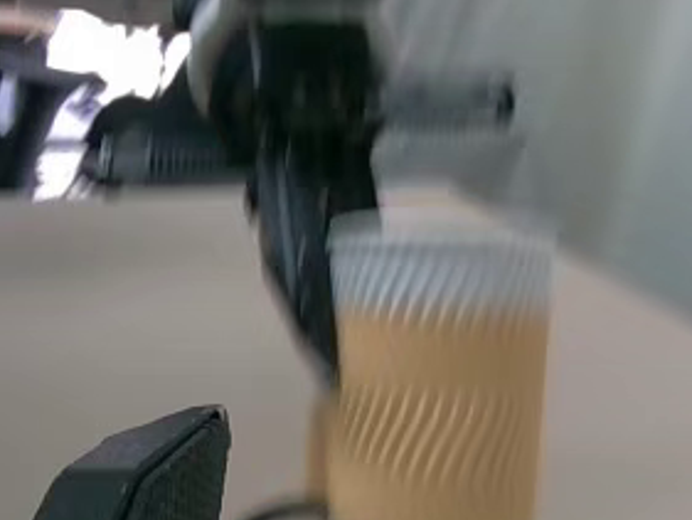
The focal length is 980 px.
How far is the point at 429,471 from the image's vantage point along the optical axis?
24.3 centimetres

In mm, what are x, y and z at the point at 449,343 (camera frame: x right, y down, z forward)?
(25, 21, 237)

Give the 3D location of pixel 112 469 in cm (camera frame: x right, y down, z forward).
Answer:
(-1.9, 1.8, 8.2)

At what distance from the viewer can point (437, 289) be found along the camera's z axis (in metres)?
0.236

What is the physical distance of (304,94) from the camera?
0.908 feet

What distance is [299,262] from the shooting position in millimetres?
274

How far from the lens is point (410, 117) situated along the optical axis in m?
0.296

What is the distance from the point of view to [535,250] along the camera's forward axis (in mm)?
241

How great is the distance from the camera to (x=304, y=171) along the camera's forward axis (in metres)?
0.284

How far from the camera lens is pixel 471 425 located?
0.793ft

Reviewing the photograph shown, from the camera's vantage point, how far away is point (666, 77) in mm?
984
